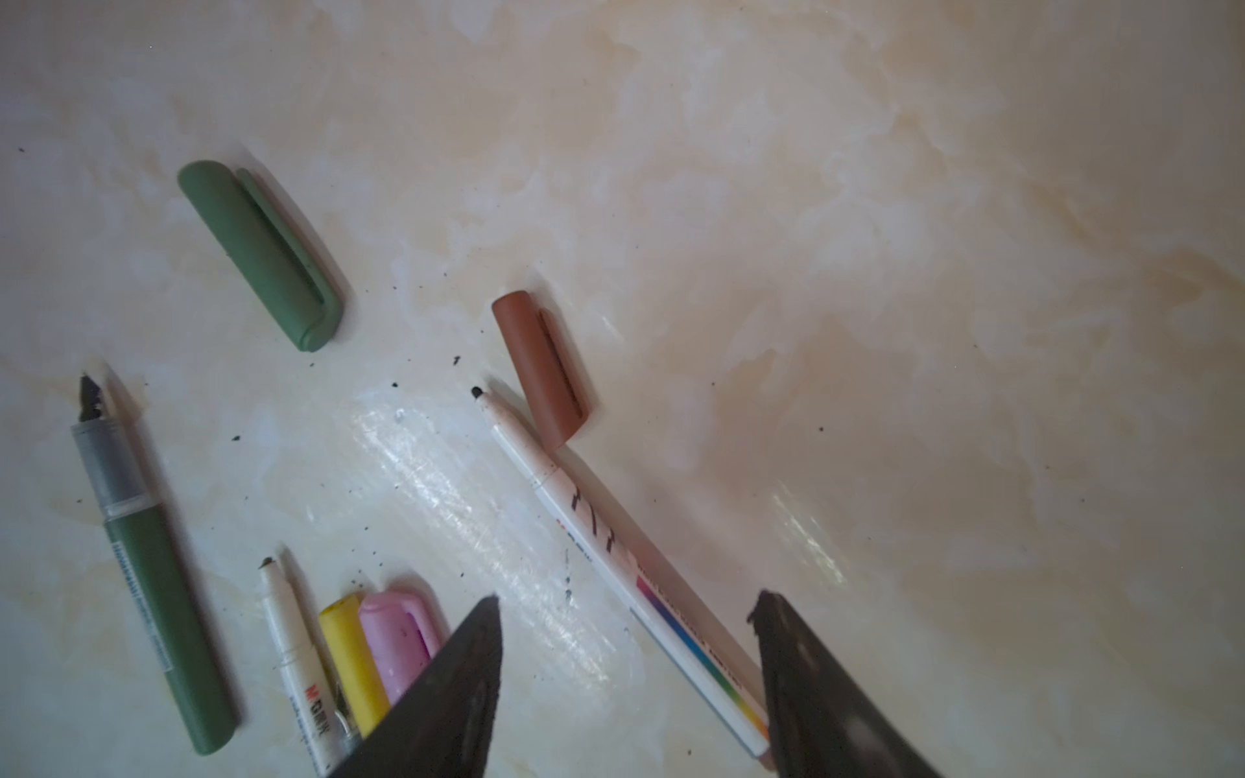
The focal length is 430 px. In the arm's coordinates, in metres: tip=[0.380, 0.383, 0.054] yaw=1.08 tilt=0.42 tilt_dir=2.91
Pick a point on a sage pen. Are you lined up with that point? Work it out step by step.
Sage pen: pixel (136, 528)
Going straight down, the gripper lands at: (637, 545)
Error right in the picture ≈ -0.162 m
Error up in the picture ≈ 0.000 m
Picture right, in the arm's axes = (cos(yaw), sin(yaw)) = (cos(1.08), sin(1.08)) = (0.471, 0.882)
Picture up, in the arm's axes = (-sin(yaw), cos(yaw)) = (-0.882, 0.471)
Move = error right × picture right + error up × picture up = -0.162 × (0.471, 0.882) + 0.000 × (-0.882, 0.471) = (-0.076, -0.143) m
New position = tip + move = (0.380, 0.383) + (-0.076, -0.143) = (0.304, 0.240) m
Distance to move = √((-0.076)² + (-0.143)²) = 0.162 m
Lined up (within 0.02 m)? 0.162 ≥ 0.02, so no
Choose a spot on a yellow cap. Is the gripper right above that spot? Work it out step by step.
Yellow cap: pixel (339, 617)
Going straight down, the gripper lands at: (637, 545)
Error right in the picture ≈ -0.092 m
Error up in the picture ≈ -0.023 m
Picture right, in the arm's axes = (cos(yaw), sin(yaw)) = (cos(1.08), sin(1.08)) = (0.471, 0.882)
Picture up, in the arm's axes = (-sin(yaw), cos(yaw)) = (-0.882, 0.471)
Move = error right × picture right + error up × picture up = -0.092 × (0.471, 0.882) + (-0.023) × (-0.882, 0.471) = (-0.023, -0.092) m
New position = tip + move = (0.380, 0.383) + (-0.023, -0.092) = (0.357, 0.291) m
Distance to move = √((-0.023)² + (-0.092)²) = 0.095 m
Lined up (within 0.02 m)? 0.095 ≥ 0.02, so no
